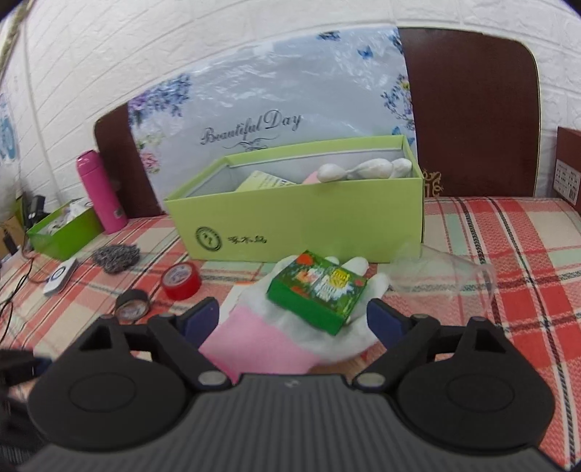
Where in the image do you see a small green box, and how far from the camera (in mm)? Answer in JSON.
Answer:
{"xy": [316, 291], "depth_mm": 193}

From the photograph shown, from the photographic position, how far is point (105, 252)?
32.8 cm

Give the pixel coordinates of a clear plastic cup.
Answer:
(446,272)

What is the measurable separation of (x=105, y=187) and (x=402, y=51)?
0.61m

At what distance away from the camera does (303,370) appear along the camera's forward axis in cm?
15.0

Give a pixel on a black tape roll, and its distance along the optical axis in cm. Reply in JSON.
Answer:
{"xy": [133, 305], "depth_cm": 25.4}

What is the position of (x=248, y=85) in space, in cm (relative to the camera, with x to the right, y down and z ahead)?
(-6.2, -21.7, 34.6)

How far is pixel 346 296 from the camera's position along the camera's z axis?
7.65 inches

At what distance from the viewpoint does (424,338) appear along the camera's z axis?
7.2cm

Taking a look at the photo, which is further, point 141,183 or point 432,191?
point 141,183

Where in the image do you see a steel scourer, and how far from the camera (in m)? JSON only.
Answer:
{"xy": [116, 256], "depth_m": 0.333}

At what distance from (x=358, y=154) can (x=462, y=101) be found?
171 millimetres

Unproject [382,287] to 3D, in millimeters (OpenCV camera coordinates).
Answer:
(79, 45, 221)

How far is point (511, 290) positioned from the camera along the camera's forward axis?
0.18 meters

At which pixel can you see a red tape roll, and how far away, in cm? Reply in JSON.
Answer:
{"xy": [181, 282], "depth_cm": 27.2}

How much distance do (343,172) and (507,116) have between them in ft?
0.93

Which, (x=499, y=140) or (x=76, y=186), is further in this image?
(x=76, y=186)

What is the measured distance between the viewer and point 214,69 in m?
0.34

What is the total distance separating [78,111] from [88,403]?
757 mm

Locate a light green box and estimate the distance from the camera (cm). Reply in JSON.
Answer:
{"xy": [301, 224], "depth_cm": 25.6}

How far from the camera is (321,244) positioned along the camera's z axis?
263 mm

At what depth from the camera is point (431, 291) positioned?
0.702 feet

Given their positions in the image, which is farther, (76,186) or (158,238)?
(76,186)
